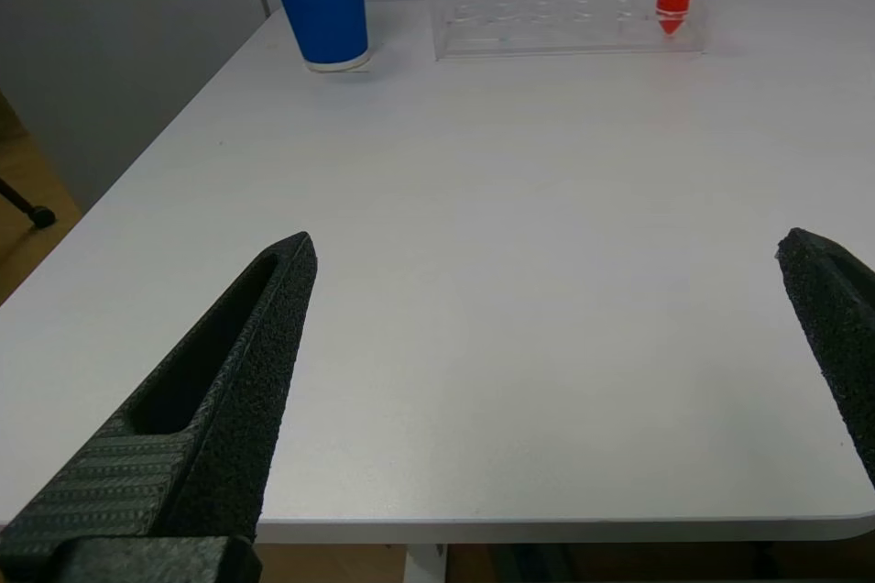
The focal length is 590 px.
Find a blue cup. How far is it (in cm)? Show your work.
Pixel: (323, 5)
Edge pixels: (283, 8), (363, 2)
Size in pixels = sqrt((363 - 283)**2 + (8 - 2)**2) = 80 px
True size ~ 6.7 cm
Depth = focal length * true size / size in pixels = 590 * 6.7 / 80 = 49.4 cm
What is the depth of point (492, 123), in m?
0.44
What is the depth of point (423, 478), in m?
0.23
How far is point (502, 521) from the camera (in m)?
0.22
